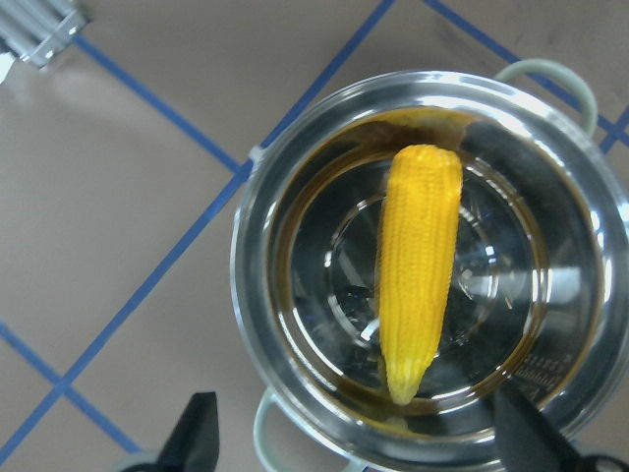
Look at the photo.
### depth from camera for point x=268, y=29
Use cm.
Approximately 41.5 cm

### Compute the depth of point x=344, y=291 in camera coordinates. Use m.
Approximately 0.350 m

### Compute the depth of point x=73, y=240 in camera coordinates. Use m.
Approximately 0.396 m

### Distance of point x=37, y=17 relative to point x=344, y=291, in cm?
Approximately 36.1 cm

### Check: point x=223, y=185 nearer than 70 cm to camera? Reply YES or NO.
YES

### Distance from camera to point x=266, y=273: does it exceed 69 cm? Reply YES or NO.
NO

